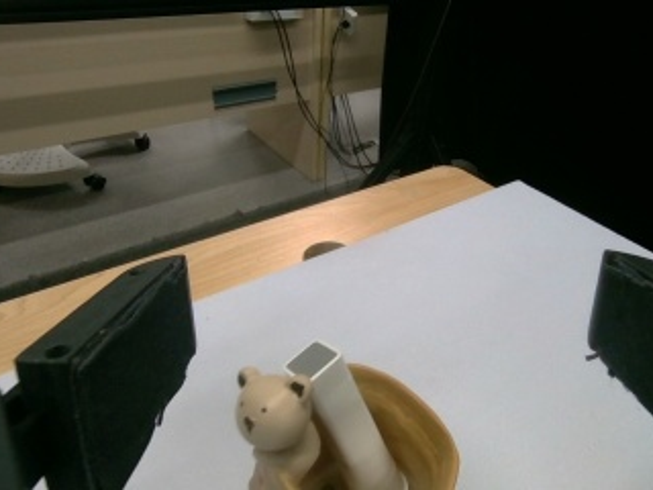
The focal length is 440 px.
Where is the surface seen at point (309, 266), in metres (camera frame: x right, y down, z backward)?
(-0.014, 0.018, -0.369)

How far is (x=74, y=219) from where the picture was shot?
1460 millimetres

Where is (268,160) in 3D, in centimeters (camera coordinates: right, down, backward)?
(-23.8, -35.0, -183.6)

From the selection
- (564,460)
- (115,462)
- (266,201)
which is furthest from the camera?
(266,201)

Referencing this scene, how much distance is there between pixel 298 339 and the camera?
1.004 ft

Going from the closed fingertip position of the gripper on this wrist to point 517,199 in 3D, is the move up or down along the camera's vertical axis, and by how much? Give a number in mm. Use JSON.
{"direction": "up", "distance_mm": 57}

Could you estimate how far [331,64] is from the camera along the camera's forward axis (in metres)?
1.460

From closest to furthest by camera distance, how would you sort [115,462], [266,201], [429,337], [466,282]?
1. [115,462]
2. [429,337]
3. [466,282]
4. [266,201]

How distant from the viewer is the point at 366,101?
1.722m

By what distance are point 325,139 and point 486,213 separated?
122.0 centimetres

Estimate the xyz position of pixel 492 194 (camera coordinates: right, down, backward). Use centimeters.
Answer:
(18.3, -5.5, -47.8)

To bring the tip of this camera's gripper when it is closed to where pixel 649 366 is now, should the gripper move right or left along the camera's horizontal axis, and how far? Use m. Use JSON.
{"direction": "right", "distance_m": 0.041}

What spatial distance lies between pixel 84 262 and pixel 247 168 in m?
0.709

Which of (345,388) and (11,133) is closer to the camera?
(345,388)

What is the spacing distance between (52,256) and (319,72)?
99.5 centimetres

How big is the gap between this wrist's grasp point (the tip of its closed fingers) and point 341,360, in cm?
7.2

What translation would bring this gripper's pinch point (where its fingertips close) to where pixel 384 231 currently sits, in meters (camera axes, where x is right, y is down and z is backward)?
(0.040, -0.019, -0.301)

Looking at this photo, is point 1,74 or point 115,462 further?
point 1,74

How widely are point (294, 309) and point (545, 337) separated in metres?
0.185

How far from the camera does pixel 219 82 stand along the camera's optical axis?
1.314 meters

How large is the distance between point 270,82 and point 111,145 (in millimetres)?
886

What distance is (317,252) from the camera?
41.5 centimetres

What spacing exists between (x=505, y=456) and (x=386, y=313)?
12.3 cm

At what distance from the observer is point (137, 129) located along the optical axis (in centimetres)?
126.8

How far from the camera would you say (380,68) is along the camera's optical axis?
157.0 centimetres

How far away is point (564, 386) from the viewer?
282 millimetres

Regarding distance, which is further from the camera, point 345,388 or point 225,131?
point 225,131
